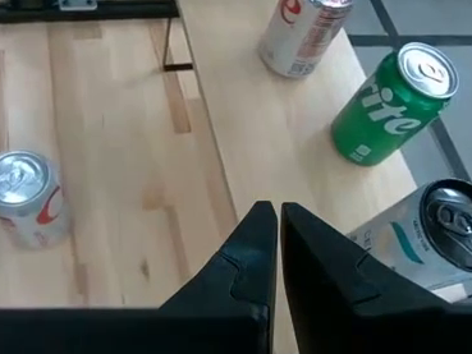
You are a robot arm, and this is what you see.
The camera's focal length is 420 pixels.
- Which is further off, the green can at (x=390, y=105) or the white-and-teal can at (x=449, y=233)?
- The green can.
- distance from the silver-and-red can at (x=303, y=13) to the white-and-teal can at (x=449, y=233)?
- Roughly 23.5 cm.
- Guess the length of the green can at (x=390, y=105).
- Roughly 12.6 cm.
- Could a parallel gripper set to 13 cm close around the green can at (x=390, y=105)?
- Yes.
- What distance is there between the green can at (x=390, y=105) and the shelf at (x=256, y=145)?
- Roughly 13.0 cm.
